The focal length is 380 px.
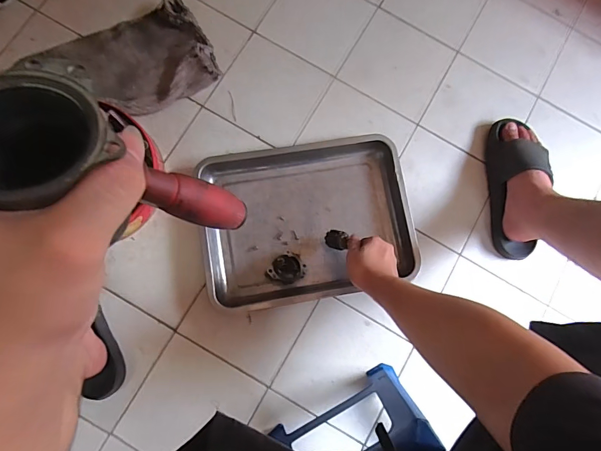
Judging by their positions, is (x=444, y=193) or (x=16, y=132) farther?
(x=444, y=193)

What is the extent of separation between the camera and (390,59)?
806 millimetres

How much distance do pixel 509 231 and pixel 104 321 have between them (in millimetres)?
754

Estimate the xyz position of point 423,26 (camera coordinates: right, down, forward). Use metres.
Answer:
(0.271, -0.439, 0.837)

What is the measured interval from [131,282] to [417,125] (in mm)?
633

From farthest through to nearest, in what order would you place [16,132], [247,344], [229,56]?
[229,56]
[247,344]
[16,132]

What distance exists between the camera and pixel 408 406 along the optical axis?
548mm

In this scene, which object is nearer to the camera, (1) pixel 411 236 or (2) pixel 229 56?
(1) pixel 411 236

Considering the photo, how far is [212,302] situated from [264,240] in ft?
0.490

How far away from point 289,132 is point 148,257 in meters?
0.363

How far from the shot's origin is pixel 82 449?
2.119 feet

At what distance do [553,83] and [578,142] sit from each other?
0.157m

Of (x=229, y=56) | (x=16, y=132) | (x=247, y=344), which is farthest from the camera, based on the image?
(x=229, y=56)

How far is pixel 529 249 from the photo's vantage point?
0.736 m

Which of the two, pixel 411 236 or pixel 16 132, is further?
pixel 411 236

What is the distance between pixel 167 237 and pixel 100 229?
594mm

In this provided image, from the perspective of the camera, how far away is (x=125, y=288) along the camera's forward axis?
2.279ft

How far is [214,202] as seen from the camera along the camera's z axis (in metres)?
0.273

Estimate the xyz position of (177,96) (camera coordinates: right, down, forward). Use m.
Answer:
(-0.241, -0.252, 0.757)

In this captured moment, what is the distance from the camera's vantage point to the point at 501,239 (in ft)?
2.438

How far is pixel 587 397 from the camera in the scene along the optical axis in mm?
243

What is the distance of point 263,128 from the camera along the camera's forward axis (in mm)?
778

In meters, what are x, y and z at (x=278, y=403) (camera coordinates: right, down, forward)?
(-0.039, 0.318, 0.685)
